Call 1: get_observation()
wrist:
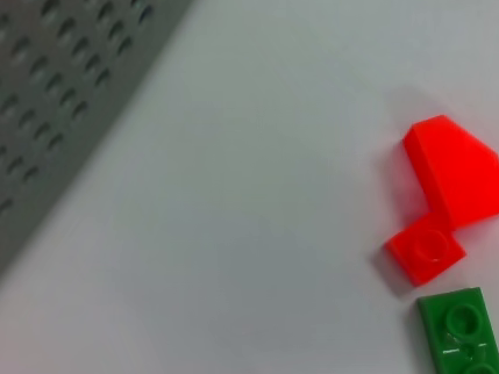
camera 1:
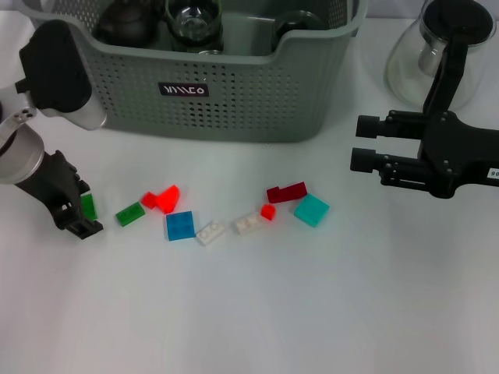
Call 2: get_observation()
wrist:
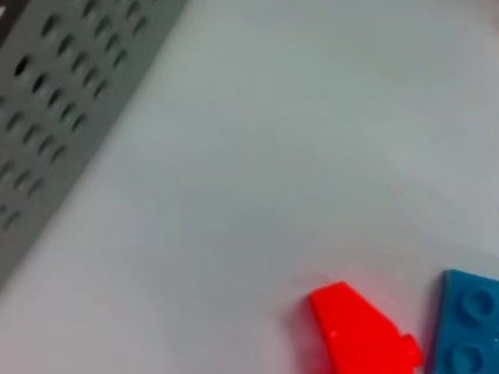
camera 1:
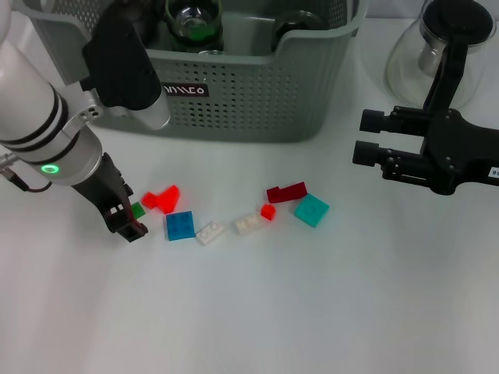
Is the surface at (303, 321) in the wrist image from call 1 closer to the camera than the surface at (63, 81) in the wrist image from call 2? No.
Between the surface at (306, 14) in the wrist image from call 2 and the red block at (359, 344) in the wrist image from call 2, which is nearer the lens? The red block at (359, 344) in the wrist image from call 2.
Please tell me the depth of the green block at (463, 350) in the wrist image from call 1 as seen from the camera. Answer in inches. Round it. Roughly 8 inches.
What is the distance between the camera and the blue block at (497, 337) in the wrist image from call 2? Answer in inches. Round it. Roughly 8 inches.
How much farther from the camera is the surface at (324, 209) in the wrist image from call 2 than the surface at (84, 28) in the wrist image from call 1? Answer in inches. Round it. 2 inches.
